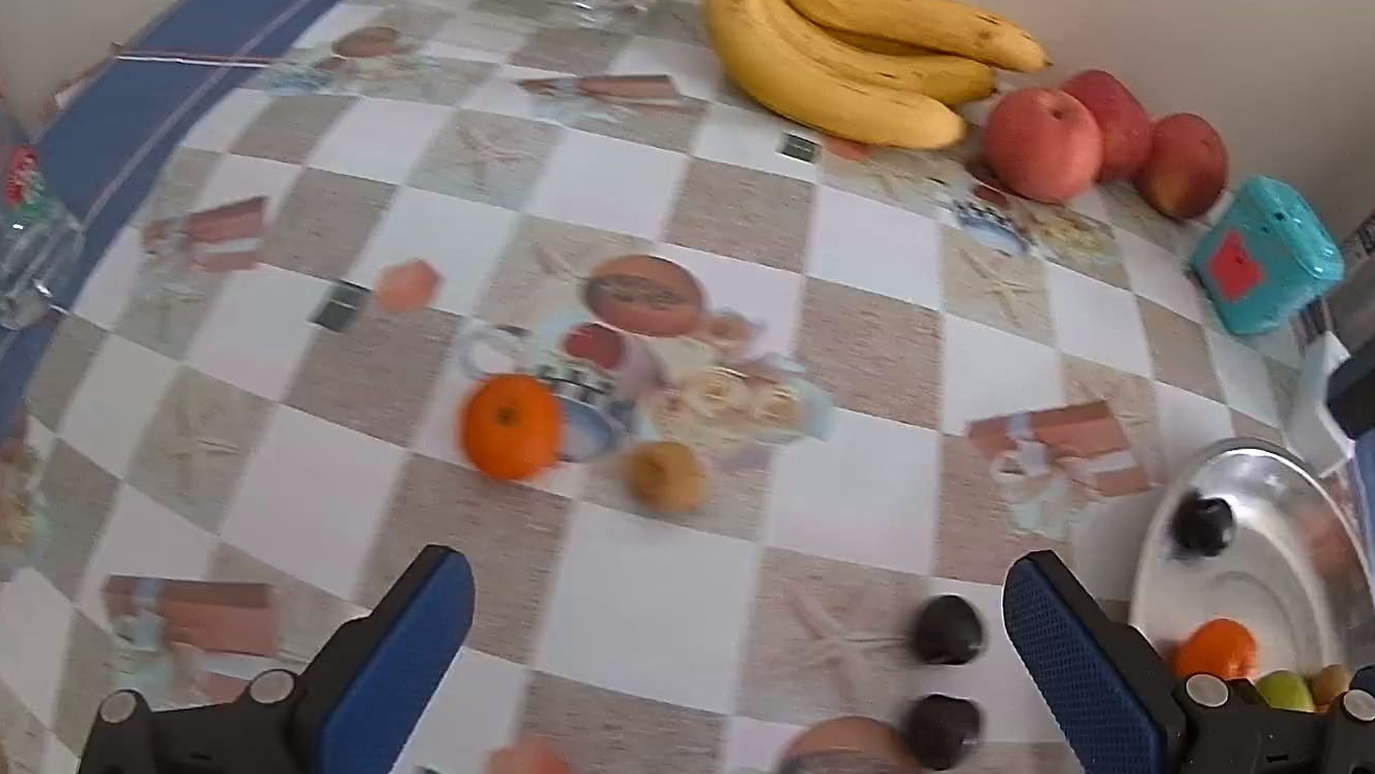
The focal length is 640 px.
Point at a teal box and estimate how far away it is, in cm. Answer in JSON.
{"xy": [1265, 255], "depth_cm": 29.1}
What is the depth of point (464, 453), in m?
0.200
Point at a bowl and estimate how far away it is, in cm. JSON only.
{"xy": [1244, 568], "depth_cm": 24.0}
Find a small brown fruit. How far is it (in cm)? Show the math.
Location: (663, 476)
Endpoints: (663, 440), (663, 516)
Size in pixels = 516 - 440 = 76 px
Physical size ≈ 2.5 cm
Depth = focal length · physical size / size in pixels = 640 · 2.5 / 76 = 21.1 cm
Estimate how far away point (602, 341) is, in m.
0.251
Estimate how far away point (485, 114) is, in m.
0.310
